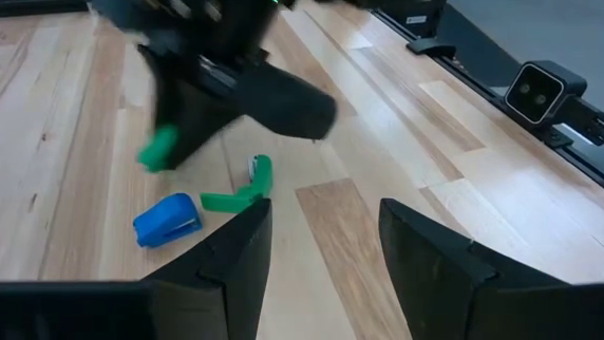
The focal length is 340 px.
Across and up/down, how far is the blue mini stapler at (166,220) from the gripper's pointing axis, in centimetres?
left: 9.0, down: 5.5

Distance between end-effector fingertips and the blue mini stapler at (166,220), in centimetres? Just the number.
13.6

